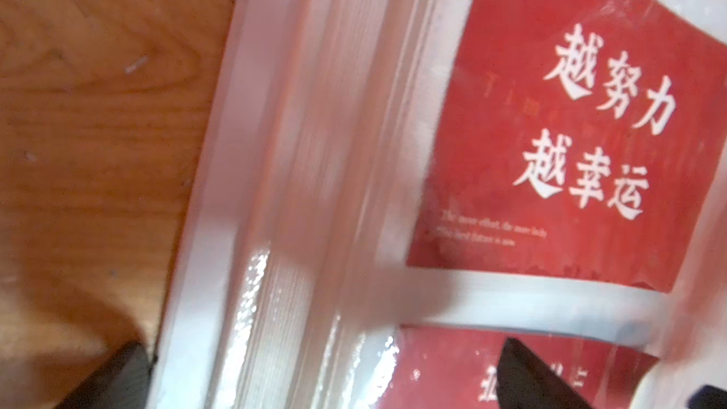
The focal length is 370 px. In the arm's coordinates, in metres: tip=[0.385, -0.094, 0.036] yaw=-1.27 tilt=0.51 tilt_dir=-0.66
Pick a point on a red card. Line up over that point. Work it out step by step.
Red card: at (617, 71)
Spot straight below the gripper: (297, 331)
Gap right in the picture ~ 0.111 m
Gap up in the picture ~ 0.069 m
Picture right, in the arm's axes = (cos(yaw), sin(yaw)) = (cos(-1.27), sin(-1.27)) = (0.296, -0.955)
Picture up, in the arm's axes = (-sin(yaw), cos(yaw)) = (0.955, 0.296)
Move = gap right * picture right + gap up * picture up = 0.111 * (0.296, -0.955) + 0.069 * (0.955, 0.296) = (0.099, -0.086) m
Goal = tip + move = (0.385, -0.094) + (0.099, -0.086) = (0.484, -0.180) m
Length of the move = sqrt(0.099**2 + (-0.086)**2) = 0.131 m
Lined up before moving (within 0.02 m)? 0.131 >= 0.02, so no
